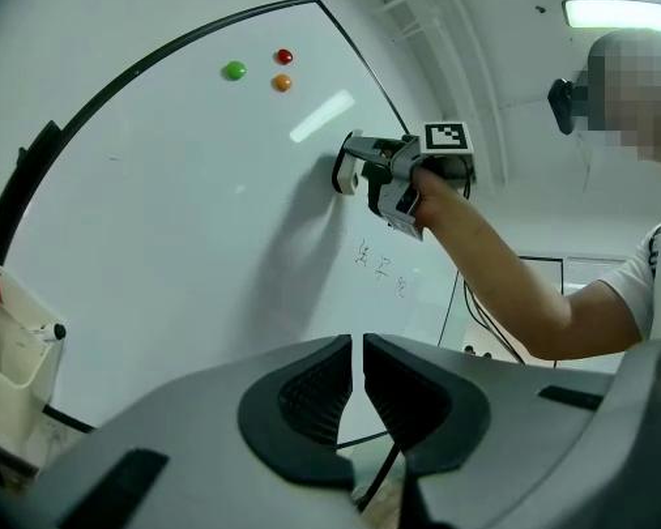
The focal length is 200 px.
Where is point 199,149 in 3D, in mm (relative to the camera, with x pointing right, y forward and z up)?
(-170, 205, 139)

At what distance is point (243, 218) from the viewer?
257 mm

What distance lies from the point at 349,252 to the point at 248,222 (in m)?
0.200

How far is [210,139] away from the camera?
0.690 ft

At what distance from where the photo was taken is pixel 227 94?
207 mm

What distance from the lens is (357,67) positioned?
0.339m

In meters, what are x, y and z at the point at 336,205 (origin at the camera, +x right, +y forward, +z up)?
(0.010, 0.356, 0.109)

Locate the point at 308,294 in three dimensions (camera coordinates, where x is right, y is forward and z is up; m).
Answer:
(-0.037, 0.339, -0.051)

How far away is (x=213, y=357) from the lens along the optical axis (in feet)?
0.815

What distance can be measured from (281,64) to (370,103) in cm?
24.0

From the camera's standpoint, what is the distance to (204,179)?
0.217 m

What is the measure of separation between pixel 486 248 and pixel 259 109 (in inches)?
14.85

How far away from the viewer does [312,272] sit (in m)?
0.339

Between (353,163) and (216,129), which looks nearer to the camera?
(216,129)

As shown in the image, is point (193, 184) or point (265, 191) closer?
point (193, 184)

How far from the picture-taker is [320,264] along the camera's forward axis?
1.141 feet

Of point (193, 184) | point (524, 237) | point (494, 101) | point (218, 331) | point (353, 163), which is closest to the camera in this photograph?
point (193, 184)

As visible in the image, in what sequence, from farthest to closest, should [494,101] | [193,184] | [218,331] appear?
[494,101], [218,331], [193,184]

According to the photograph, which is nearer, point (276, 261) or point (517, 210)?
point (276, 261)

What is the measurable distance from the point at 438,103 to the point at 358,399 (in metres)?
2.593

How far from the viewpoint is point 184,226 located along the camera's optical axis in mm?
212

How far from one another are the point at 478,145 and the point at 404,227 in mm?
2311

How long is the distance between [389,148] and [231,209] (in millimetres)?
230
